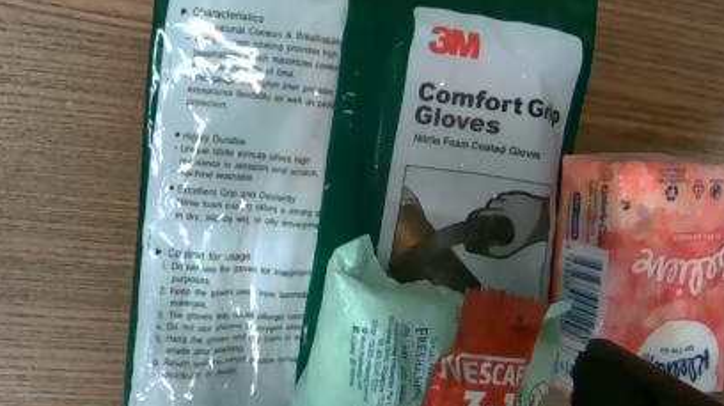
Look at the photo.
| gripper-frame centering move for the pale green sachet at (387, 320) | Right 2.7 cm / down 2.3 cm |
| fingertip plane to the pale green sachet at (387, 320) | 4.1 cm |
